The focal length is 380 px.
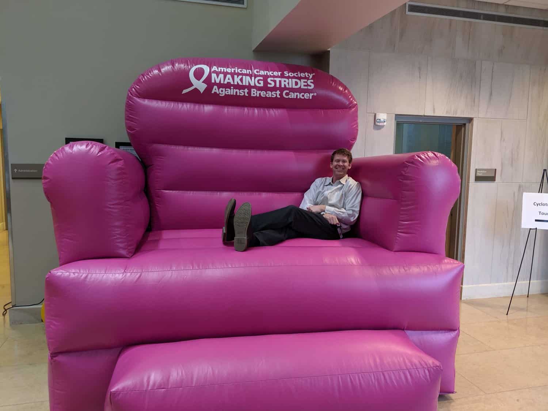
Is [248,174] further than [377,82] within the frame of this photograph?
No

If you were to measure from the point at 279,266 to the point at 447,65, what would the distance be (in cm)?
287

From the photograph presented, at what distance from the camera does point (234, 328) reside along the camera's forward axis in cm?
179

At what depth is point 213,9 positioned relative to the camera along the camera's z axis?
3209 mm

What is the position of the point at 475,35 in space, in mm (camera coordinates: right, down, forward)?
(1947, -1645, 3631)

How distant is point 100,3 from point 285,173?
201 cm

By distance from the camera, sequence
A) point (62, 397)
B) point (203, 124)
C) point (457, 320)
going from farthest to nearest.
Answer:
1. point (203, 124)
2. point (457, 320)
3. point (62, 397)

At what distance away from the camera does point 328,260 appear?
192cm

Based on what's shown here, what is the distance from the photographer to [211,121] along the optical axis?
2.76 m

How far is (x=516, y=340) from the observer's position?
2873 millimetres

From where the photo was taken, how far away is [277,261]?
6.12 ft

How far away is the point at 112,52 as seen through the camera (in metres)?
3.06

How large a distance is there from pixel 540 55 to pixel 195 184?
12.2ft

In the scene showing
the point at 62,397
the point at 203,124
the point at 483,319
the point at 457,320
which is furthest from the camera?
the point at 483,319

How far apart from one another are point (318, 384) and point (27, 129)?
2918 mm

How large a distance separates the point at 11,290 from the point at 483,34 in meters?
4.82

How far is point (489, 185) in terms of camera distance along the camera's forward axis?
3793 mm

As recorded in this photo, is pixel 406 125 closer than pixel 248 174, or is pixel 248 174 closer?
pixel 248 174

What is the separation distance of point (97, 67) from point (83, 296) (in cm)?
216

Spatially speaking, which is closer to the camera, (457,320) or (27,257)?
(457,320)

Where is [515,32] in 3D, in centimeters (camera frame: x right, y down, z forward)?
(241, -172, 374)

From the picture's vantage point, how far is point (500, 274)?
3924mm

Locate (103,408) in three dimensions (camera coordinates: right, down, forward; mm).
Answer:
(-778, 930, 1718)
